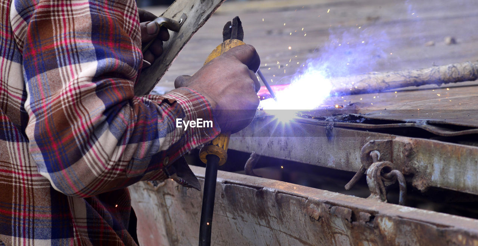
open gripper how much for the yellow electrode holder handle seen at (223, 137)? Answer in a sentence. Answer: To fit around the yellow electrode holder handle seen at (223, 137), the fingers should spread 3.4 centimeters.
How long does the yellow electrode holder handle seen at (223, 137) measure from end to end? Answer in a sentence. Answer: At its longest, the yellow electrode holder handle seen at (223, 137) measures roughly 16.0 centimeters.
